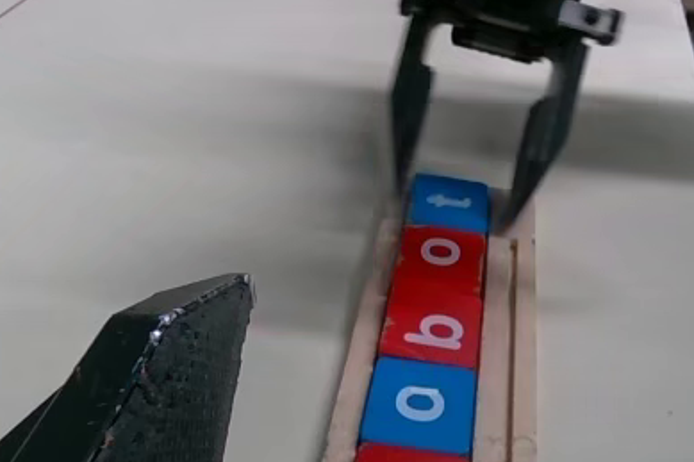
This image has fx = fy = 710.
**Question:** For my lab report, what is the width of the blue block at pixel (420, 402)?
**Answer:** 3.3 centimeters.

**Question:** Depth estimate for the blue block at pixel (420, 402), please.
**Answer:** 22.1 centimeters.

